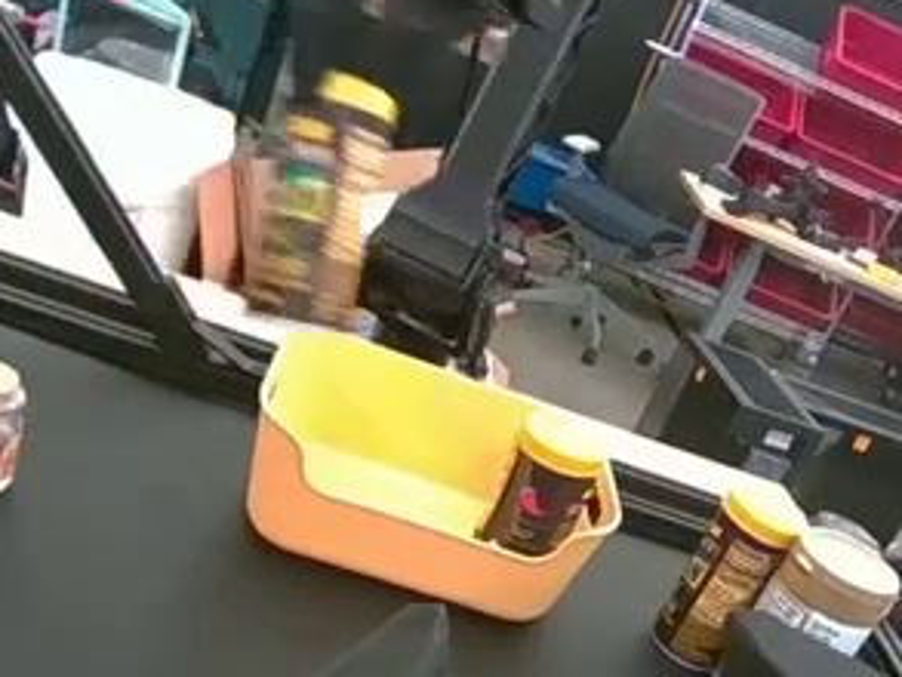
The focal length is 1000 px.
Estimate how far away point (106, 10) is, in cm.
236.2
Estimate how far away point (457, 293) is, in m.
0.620
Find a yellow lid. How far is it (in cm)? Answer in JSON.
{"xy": [761, 503], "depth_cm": 57.2}
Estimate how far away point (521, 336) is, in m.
3.674
